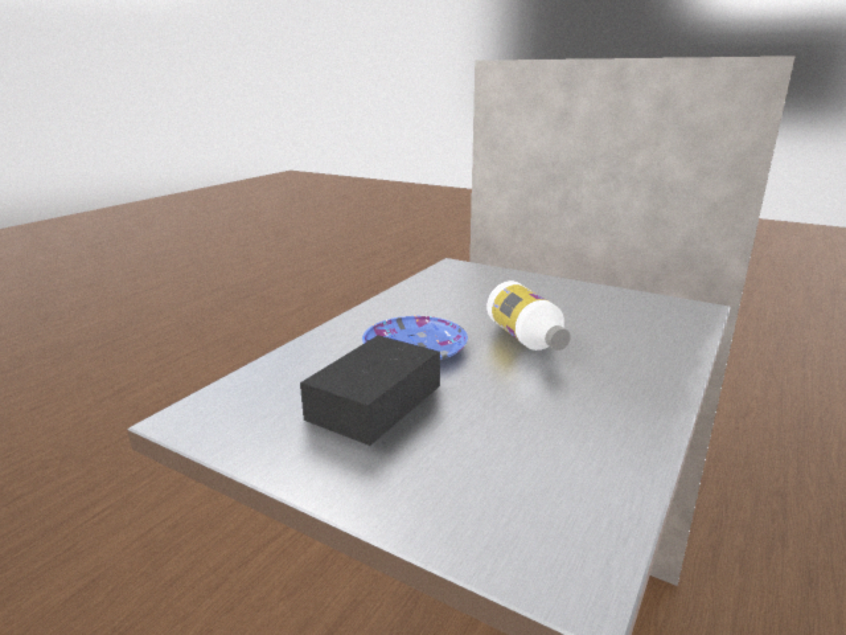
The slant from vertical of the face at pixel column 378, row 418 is 0°.
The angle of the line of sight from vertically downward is 67°.
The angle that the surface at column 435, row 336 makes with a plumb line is 88°.
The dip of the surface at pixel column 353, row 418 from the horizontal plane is 90°.
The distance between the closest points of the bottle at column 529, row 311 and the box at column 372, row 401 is 13.9 centimetres.
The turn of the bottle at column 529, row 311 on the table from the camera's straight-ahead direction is 21°.
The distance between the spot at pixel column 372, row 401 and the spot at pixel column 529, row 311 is 28.0 centimetres.
